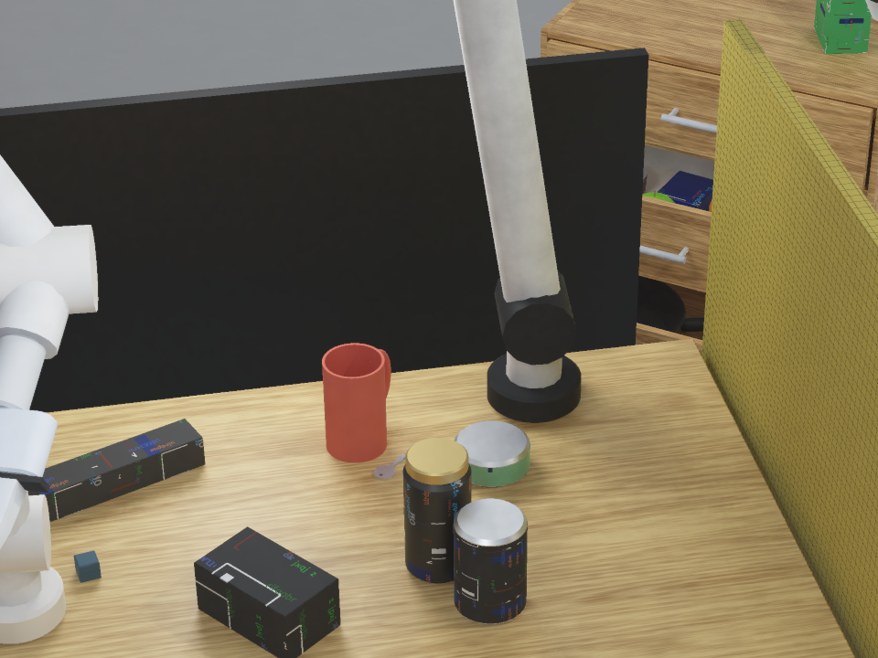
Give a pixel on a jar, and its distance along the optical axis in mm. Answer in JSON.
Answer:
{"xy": [433, 505], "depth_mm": 2199}

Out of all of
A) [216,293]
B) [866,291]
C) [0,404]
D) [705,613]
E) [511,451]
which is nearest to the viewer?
[0,404]

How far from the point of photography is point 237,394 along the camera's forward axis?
2550 mm

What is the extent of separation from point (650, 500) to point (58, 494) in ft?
2.095

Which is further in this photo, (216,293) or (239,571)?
(216,293)

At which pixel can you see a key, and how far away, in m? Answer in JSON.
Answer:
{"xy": [387, 470], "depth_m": 2.419}

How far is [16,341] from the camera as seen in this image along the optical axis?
5.929ft

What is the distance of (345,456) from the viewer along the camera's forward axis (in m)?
2.434

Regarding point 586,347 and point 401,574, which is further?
point 586,347

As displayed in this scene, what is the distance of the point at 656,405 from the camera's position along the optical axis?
252.2 cm

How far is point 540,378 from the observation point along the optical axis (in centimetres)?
248.5

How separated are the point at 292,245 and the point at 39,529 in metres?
0.749

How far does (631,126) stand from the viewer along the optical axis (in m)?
2.790

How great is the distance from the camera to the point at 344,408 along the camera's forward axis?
7.866ft

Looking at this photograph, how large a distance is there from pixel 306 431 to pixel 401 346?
44.6 centimetres

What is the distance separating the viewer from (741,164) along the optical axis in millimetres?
2415

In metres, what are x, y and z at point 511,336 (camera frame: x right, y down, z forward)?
(0.081, 0.009, 2.434)

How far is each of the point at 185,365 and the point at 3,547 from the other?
75.1 cm

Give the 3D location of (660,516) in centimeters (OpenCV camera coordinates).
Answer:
(23.9, 20.2, 235.0)
